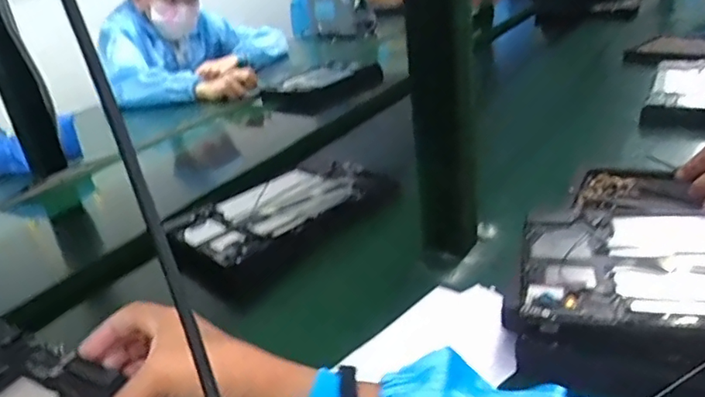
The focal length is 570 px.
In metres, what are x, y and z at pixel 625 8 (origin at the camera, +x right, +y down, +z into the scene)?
(0.732, -0.508, 1.519)

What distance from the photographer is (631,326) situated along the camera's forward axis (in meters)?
0.35

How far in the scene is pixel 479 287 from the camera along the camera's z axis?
0.48 meters

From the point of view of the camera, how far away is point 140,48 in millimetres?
1436

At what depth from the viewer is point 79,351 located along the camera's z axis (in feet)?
1.09

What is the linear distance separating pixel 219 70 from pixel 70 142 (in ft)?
1.61

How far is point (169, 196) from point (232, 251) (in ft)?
3.94

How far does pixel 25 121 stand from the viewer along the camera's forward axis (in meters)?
0.85

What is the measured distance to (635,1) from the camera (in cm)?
149.3

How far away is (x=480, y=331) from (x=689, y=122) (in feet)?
1.74

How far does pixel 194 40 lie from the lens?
1.53 metres

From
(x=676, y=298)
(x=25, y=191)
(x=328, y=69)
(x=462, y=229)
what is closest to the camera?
(x=676, y=298)

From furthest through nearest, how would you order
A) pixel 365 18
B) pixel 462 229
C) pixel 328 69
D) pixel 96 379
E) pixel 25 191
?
pixel 365 18 → pixel 328 69 → pixel 25 191 → pixel 462 229 → pixel 96 379

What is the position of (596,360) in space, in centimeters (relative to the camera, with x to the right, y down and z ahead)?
(15.6, 10.3, 36.2)

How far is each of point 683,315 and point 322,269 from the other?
339 mm

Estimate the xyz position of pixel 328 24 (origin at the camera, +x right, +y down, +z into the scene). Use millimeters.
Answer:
(-76, -540, 1760)

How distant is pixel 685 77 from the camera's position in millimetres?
960

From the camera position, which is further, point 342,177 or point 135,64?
point 135,64

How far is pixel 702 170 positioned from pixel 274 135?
46.52 inches

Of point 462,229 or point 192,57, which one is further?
point 192,57

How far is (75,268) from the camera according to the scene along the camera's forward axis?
3.157 feet

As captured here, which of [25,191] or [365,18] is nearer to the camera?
[25,191]

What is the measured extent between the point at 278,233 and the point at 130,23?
1067 millimetres
